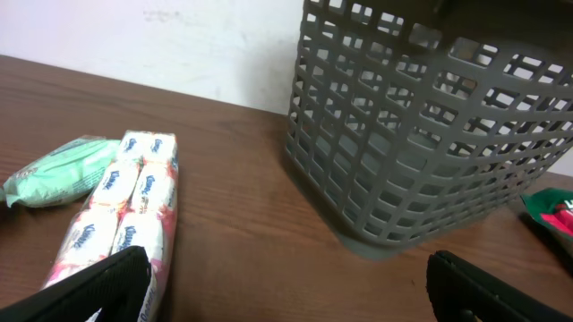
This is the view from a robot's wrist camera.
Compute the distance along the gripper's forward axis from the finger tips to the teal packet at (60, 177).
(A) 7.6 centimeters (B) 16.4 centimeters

B

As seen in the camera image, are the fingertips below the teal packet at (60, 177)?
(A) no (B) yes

B

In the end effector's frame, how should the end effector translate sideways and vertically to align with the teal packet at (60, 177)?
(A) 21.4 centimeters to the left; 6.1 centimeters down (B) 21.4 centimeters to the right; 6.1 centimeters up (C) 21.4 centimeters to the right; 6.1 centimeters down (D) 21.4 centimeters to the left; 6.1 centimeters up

A

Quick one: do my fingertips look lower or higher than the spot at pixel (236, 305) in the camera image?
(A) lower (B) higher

B

